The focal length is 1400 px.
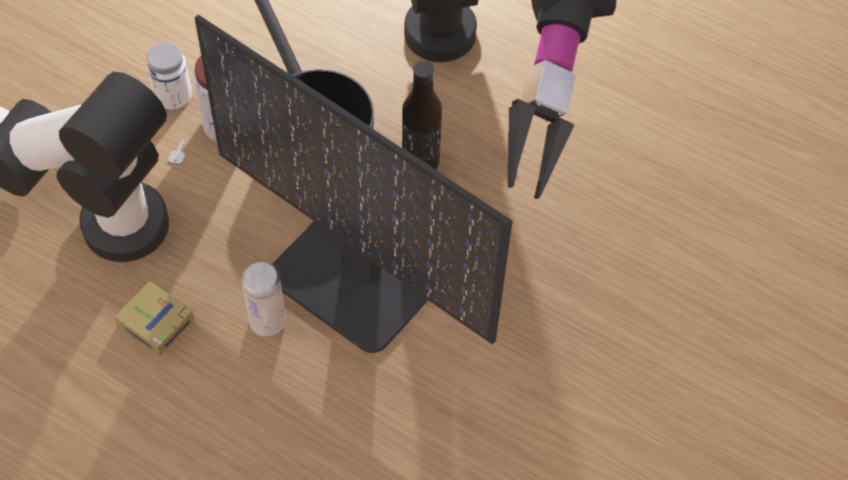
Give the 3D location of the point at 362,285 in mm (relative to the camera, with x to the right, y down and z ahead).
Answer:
(-91, 68, 2085)

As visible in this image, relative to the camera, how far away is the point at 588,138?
2246 mm

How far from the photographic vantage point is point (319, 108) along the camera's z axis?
177.5 cm

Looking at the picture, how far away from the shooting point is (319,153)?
186.6 centimetres

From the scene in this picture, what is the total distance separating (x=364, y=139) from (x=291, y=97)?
0.122 metres

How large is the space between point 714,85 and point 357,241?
70.4 cm

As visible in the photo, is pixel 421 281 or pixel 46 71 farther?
pixel 46 71

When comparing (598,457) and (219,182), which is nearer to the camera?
(598,457)

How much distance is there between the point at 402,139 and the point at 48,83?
23.61 inches

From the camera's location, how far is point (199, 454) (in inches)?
76.82

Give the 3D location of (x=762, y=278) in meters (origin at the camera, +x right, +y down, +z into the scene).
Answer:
(0.511, 0.058, 2.117)

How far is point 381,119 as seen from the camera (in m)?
2.257

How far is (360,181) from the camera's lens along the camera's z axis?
1.845 meters

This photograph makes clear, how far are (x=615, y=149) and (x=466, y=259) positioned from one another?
527 millimetres

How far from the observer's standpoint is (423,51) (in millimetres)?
2302

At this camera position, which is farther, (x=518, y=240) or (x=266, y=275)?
(x=518, y=240)

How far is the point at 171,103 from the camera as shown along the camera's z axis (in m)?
2.239
